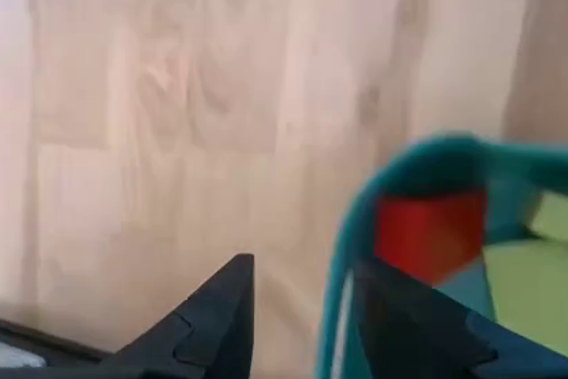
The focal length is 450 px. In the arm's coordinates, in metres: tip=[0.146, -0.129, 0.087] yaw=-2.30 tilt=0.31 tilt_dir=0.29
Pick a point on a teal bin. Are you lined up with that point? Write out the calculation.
Teal bin: at (354, 242)
Spot straight below the gripper: (340, 200)
Error right in the picture ≈ 0.011 m
Error up in the picture ≈ 0.001 m
Picture right, in the arm's axes = (cos(yaw), sin(yaw)) = (cos(-2.30), sin(-2.30)) = (-0.666, -0.746)
Picture up, in the arm's axes = (-sin(yaw), cos(yaw)) = (0.746, -0.666)
Move = error right × picture right + error up × picture up = 0.011 × (-0.666, -0.746) + 0.001 × (0.746, -0.666) = (-0.007, -0.009) m
Target = tip + move = (0.146, -0.129) + (-0.007, -0.009) = (0.139, -0.138) m
Distance to move = √((-0.007)² + (-0.009)²) = 0.011 m
Lined up (within 0.02 m)? 0.011 < 0.02, so yes
